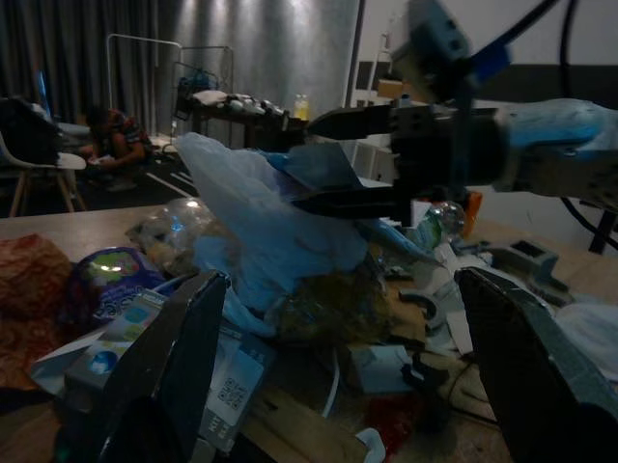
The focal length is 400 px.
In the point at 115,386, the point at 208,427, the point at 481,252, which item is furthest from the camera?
the point at 481,252

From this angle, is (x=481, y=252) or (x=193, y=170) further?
(x=481, y=252)

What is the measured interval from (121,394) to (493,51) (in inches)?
9.55

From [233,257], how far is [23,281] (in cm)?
14.8

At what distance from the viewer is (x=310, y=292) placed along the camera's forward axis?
30.6cm

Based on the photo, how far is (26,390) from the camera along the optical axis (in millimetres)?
246

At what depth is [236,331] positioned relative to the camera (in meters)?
0.247

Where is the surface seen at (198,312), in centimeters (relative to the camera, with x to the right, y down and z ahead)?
(-2.5, 1.8, 8.5)

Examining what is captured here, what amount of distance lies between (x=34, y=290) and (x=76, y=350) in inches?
3.58

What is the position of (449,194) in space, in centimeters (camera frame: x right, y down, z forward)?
(9.4, -2.4, 26.4)

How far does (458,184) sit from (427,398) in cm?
15.9

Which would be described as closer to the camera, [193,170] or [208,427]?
[208,427]

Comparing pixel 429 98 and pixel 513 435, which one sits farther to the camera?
pixel 429 98

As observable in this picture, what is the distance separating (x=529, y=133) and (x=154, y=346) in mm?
257

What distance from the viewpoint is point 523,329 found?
76mm

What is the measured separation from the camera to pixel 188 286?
9.3cm

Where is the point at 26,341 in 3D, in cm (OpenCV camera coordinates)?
(-19.5, 7.7, 26.5)

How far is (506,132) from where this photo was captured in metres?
0.251

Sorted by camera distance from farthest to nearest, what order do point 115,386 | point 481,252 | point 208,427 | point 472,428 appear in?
point 481,252 > point 472,428 > point 208,427 > point 115,386

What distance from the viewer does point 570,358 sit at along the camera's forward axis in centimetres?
6.8

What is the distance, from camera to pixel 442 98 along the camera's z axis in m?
0.237

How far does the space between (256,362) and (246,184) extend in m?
0.129

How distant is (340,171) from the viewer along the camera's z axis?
0.951 ft
